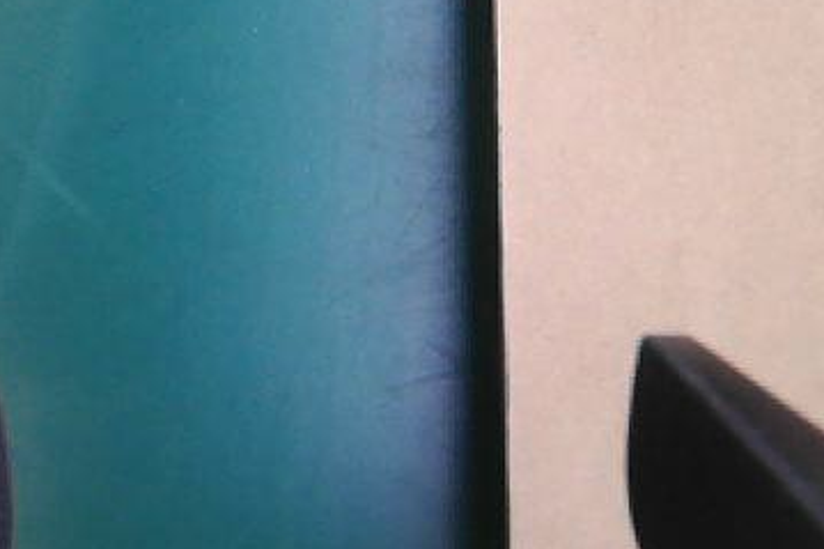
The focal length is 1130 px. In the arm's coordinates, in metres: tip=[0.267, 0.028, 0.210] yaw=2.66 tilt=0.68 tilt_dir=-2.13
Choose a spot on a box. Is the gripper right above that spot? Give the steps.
Box: at (680, 53)
Spot straight below the gripper: (277, 470)
Offset right in the image: about 0.103 m
Offset up in the image: about 0.098 m
Image right, in the arm's axes = (cos(yaw), sin(yaw)) = (cos(2.66), sin(2.66)) = (-0.886, 0.463)
Image up, in the arm's axes = (-sin(yaw), cos(yaw)) = (-0.463, -0.886)
Move = offset right * image right + offset up * image up = 0.103 * (-0.886, 0.463) + 0.098 * (-0.463, -0.886) = (-0.137, -0.039) m
Goal = tip + move = (0.267, 0.028) + (-0.137, -0.039) = (0.130, -0.011) m
Distance to move = sqrt((-0.137)^2 + (-0.039)^2) = 0.142 m
Lined up (within 0.02 m)? 0.142 >= 0.02, so no
